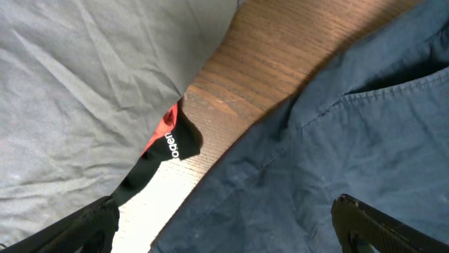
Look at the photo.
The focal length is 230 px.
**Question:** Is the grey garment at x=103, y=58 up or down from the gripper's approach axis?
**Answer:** up

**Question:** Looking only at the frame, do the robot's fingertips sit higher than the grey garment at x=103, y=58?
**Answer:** No

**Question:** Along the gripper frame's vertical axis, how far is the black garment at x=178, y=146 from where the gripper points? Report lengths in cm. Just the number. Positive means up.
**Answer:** -4.8

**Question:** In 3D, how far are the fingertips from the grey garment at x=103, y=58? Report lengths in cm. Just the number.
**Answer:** 17.9

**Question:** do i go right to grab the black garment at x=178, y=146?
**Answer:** No

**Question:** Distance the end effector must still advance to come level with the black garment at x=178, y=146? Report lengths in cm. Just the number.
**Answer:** 12.8

